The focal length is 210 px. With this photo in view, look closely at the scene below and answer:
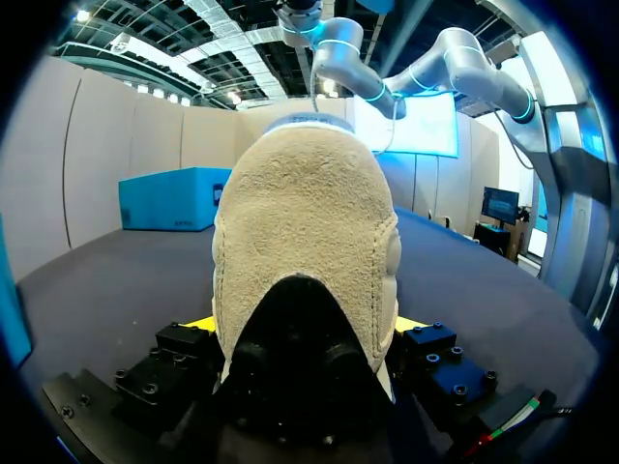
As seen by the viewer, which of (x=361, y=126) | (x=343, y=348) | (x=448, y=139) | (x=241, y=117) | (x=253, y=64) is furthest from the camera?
(x=253, y=64)

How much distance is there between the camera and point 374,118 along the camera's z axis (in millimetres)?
1711

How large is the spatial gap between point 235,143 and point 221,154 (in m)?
0.279

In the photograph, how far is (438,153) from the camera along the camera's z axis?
142.3 centimetres

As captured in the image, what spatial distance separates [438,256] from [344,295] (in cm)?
30.5

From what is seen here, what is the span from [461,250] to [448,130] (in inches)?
65.95

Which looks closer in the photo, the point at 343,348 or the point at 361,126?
the point at 343,348

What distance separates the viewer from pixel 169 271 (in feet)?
0.724

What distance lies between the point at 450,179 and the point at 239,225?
8.060ft

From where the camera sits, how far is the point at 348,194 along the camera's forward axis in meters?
0.076

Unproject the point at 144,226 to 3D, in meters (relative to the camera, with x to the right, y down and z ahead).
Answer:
(-0.420, -0.026, 0.404)

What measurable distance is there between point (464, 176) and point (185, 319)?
265.3 cm

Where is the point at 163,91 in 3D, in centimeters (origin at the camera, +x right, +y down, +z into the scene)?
(-354.5, -359.1, 310.9)

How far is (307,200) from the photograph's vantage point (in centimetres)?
7.5

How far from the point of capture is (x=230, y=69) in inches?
143.76

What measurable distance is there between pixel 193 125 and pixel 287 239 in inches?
108.87

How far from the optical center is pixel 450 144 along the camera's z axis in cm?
133.8

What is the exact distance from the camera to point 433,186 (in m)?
1.895

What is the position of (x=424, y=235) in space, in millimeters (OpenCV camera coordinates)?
(270, -3, 420)

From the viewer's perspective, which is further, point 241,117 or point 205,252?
point 241,117

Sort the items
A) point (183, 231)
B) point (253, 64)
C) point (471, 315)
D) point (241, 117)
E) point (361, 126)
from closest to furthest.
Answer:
point (471, 315), point (183, 231), point (361, 126), point (241, 117), point (253, 64)

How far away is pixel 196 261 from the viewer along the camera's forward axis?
0.258 m

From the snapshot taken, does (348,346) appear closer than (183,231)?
Yes
